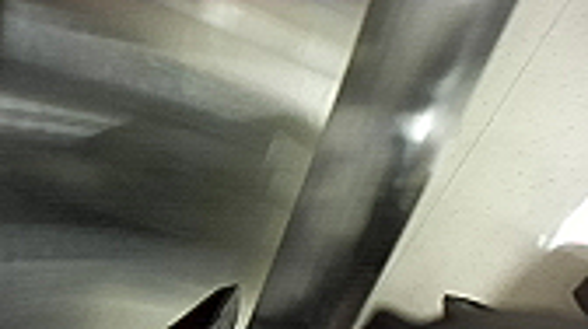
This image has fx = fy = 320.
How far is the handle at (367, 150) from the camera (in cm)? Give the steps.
True size ≈ 4.4 cm
Opposite edges: (327, 131), (424, 179)
Size in pixels = √((424 − 327)² + (179 − 131)²) = 108 px
Distance = focal length × true size ÷ size in pixels = 320 × 4.4 ÷ 108 = 13.0 cm
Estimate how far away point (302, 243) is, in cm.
13.7
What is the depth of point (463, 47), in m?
0.12
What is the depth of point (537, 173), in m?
0.66
